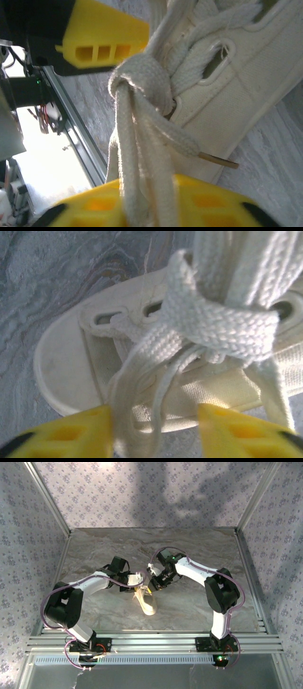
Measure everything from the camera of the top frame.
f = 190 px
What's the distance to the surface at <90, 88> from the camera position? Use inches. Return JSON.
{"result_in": 10.8}
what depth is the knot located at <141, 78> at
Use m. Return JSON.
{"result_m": 0.074}
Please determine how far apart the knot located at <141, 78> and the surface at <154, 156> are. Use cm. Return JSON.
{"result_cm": 3.1}
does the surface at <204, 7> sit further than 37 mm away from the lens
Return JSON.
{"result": true}
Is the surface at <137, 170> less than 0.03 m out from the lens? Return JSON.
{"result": false}
